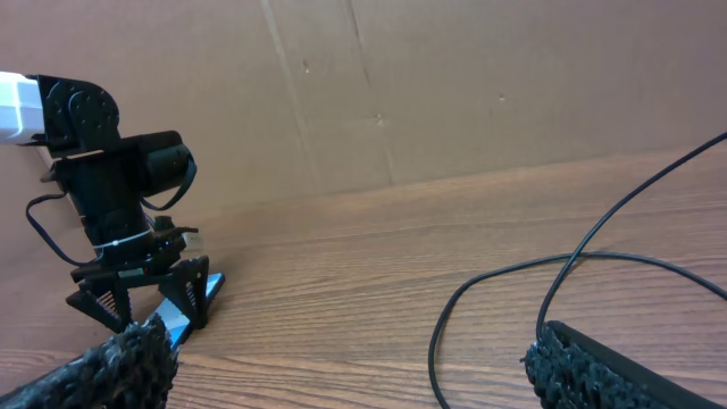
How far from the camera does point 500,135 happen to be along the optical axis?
22.93 inches

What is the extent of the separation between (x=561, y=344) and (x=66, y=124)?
0.412m

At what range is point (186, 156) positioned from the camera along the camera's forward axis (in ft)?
1.463

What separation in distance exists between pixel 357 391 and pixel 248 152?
0.534 m

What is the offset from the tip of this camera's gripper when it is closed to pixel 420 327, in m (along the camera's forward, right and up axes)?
(0.248, 0.057, -0.081)

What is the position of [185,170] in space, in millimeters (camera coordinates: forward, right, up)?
(444, -211, 39)

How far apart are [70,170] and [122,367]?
1.222 feet

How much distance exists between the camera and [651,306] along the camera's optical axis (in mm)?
296

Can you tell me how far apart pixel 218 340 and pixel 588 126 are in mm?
578

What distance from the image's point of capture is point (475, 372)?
286mm

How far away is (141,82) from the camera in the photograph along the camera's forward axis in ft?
2.331

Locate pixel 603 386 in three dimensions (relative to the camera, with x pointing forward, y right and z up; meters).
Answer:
(0.070, 0.047, -0.035)

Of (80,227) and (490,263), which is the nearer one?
(490,263)

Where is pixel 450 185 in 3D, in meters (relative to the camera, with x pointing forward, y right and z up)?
(0.600, 0.147, 0.028)

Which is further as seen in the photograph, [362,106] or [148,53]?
[148,53]

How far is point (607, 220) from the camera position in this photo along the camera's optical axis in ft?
1.226

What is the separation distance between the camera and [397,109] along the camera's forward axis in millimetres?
606

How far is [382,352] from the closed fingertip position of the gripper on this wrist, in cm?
25.5

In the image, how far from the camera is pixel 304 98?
2.092 feet

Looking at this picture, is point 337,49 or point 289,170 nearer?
point 337,49

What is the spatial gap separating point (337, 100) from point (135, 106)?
432 millimetres

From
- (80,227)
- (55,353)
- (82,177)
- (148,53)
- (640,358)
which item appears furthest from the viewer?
(80,227)

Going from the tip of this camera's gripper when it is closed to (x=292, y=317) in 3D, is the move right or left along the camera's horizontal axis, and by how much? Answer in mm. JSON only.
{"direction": "left", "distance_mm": 74}

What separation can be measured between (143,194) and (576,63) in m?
0.583

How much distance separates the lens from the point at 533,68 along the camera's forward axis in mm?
528

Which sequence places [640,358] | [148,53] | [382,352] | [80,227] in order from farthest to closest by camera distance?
[80,227] → [148,53] → [382,352] → [640,358]

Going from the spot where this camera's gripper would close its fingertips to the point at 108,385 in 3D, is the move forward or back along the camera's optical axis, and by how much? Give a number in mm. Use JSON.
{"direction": "back", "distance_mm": 25}
